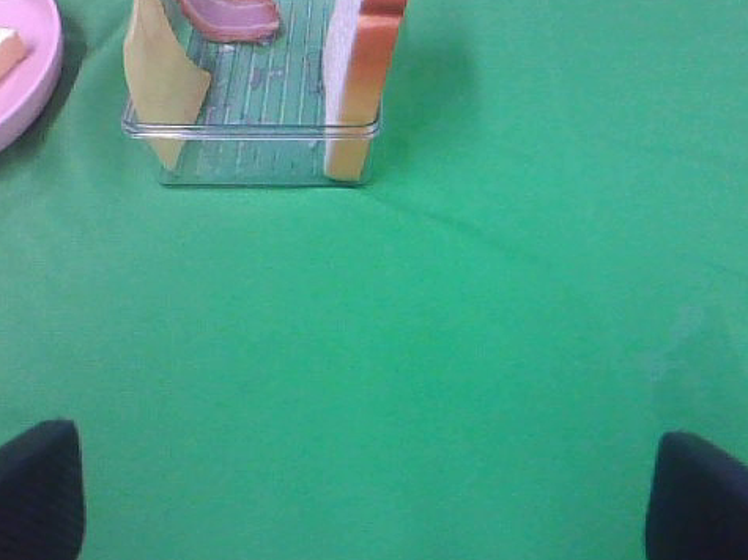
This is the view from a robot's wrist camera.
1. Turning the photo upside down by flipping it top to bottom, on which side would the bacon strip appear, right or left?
left
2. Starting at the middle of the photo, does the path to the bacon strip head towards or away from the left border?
towards
